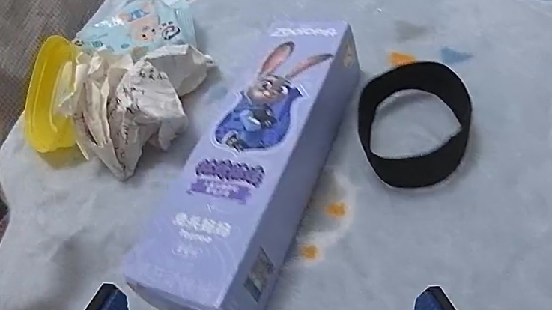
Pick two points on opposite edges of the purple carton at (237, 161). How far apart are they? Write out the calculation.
Real size ≈ 5.2 cm
Edges: (197, 144), (312, 192)
Size in pixels = √((312 - 197)² + (192 - 144)²) = 125 px
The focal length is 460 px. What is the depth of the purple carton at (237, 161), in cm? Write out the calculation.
Depth = focal length × real size / size in pixels = 460 × 5.2 / 125 = 19.1 cm
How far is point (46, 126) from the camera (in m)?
0.285
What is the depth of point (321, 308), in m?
0.165
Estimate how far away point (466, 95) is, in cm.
18.3
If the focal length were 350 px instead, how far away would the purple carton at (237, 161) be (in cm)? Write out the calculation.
Depth = focal length × real size / size in pixels = 350 × 5.2 / 125 = 14.6 cm
